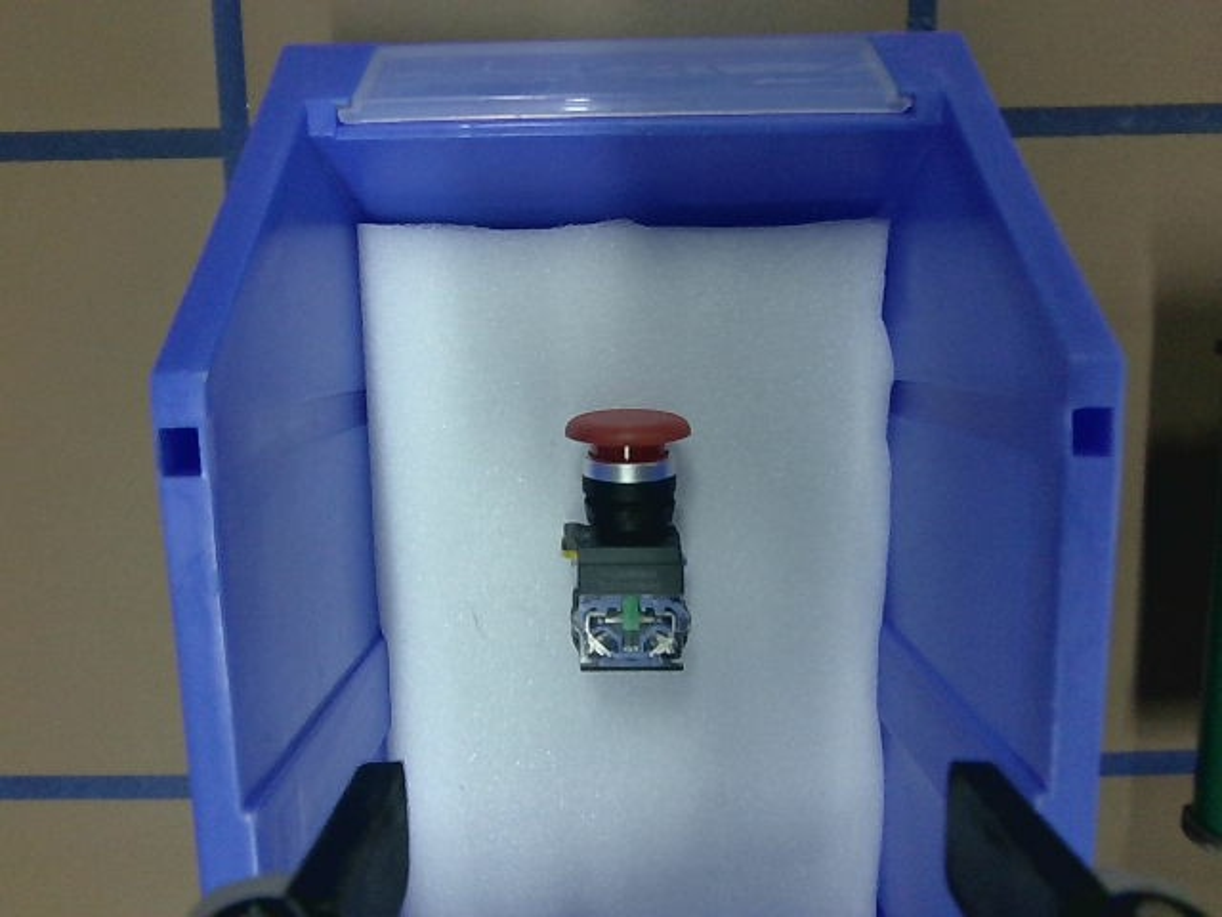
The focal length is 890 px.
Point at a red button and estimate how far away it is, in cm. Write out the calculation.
Location: (621, 434)
Endpoints: (568, 436), (686, 436)
Apparent span = 686 − 568 = 118 px
Actual span ≈ 3.5 cm
Distance = focal length × actual span / apparent span = 890 × 3.5 / 118 = 26.4 cm
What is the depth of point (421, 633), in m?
0.303
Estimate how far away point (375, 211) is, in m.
0.281
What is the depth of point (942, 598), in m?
0.256
